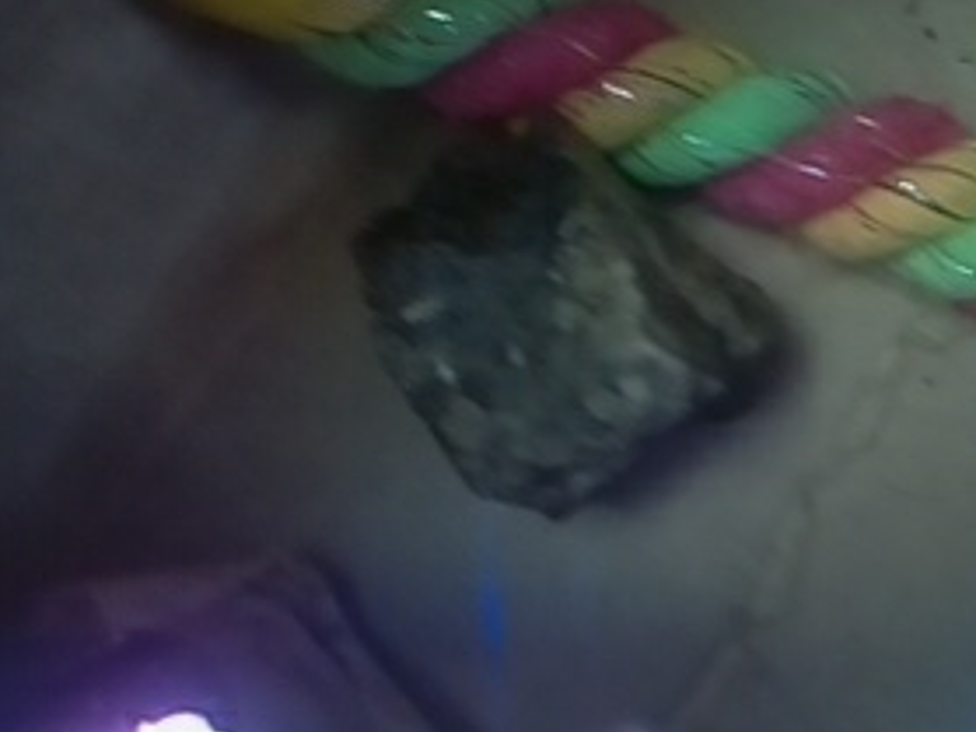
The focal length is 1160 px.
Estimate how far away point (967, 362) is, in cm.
12.9
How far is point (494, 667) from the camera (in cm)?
12.3
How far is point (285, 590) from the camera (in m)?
0.117
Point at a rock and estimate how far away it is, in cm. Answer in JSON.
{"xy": [557, 327], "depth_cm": 10.3}
